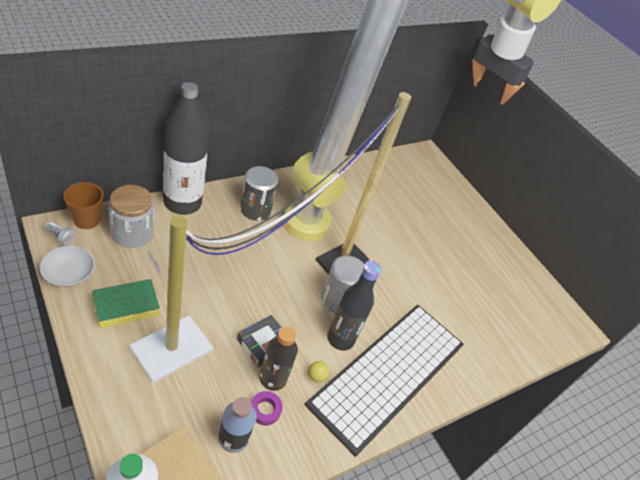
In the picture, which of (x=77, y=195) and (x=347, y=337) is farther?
(x=77, y=195)

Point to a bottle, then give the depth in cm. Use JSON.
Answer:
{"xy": [185, 153], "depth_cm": 117.8}

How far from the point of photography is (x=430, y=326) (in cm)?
123.0

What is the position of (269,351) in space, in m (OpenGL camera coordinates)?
(-0.087, -0.192, -1.000)

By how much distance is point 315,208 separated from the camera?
4.225ft

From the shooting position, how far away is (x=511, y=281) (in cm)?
139.6

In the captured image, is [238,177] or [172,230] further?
[238,177]

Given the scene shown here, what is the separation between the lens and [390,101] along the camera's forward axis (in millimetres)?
1497

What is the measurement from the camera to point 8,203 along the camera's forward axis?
7.668 feet

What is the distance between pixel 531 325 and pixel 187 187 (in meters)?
0.827

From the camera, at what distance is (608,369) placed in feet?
8.005

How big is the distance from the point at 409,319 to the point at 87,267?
666 mm

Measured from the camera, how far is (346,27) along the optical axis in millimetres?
3934

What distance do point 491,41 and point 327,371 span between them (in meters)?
0.814

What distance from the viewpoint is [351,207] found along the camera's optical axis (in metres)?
1.447

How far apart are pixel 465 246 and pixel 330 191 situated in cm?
41.3

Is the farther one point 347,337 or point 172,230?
point 347,337

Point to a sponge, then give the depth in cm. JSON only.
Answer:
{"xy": [125, 303], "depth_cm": 109.3}

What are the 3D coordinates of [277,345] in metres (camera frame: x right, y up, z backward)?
(-0.072, -0.179, -0.987)
